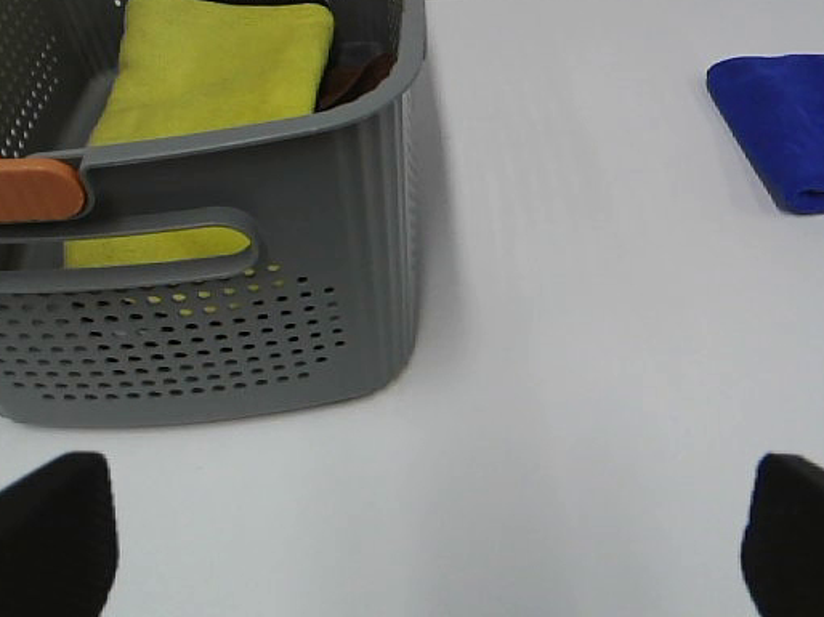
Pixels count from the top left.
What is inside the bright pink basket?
The basket is grey, not pink; it holds a yellow cloth and something dark brown.
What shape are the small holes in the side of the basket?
The small holes are round or oval.
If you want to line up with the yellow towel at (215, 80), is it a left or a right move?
left
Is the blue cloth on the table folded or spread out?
Folded.
